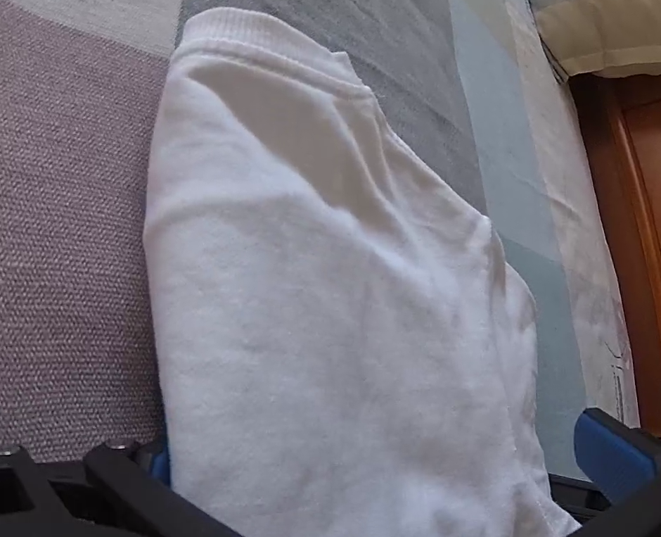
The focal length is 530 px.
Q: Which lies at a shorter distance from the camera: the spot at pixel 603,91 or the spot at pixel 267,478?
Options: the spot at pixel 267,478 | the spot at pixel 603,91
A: the spot at pixel 267,478
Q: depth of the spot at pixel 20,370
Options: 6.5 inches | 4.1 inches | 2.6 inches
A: 4.1 inches
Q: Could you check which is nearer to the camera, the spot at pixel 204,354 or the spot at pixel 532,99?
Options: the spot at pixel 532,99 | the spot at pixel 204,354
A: the spot at pixel 204,354
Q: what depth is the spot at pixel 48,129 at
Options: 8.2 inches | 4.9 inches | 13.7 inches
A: 4.9 inches
